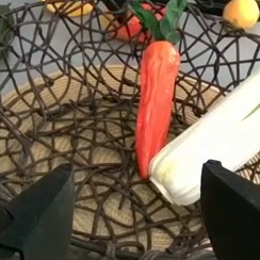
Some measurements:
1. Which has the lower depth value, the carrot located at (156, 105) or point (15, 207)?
It's point (15, 207).
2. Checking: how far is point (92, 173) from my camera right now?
I'd say 323 millimetres.
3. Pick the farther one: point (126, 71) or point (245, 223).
Point (126, 71) is more distant.
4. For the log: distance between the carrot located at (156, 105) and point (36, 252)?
Just about 255 millimetres.
